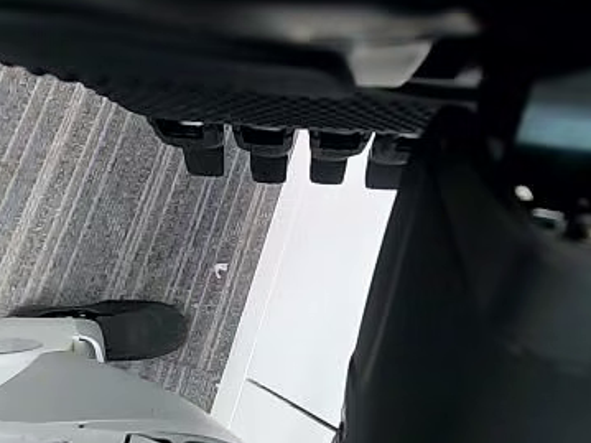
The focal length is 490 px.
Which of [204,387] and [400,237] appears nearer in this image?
[400,237]

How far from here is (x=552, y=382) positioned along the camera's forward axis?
0.154 ft

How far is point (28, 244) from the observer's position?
0.576 meters

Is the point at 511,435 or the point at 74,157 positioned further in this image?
the point at 74,157

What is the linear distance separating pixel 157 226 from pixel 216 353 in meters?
0.185

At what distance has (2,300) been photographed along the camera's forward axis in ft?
1.845

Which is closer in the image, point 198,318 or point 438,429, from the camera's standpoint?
point 438,429

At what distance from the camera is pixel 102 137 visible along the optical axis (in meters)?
0.617

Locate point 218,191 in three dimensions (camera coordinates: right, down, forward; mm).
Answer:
(-105, -41, 669)

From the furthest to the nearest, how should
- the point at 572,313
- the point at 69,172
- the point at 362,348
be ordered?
the point at 69,172, the point at 362,348, the point at 572,313

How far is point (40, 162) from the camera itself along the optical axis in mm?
586

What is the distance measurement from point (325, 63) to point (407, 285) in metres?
0.028

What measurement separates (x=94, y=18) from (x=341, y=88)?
0.030 metres

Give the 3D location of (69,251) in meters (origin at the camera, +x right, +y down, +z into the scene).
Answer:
(-0.270, 0.035, 0.594)

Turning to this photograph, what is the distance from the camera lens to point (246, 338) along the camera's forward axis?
62.8cm

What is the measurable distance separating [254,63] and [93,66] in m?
0.022

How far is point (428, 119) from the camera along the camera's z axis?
0.213 feet

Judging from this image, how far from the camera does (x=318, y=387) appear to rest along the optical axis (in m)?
0.407

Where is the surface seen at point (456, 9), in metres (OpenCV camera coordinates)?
(0.016, -0.021, 0.050)

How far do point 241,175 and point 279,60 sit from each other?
24.75 inches

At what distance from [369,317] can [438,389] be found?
16mm

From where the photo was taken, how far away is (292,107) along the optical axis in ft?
0.255

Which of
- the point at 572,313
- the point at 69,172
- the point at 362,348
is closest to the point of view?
the point at 572,313
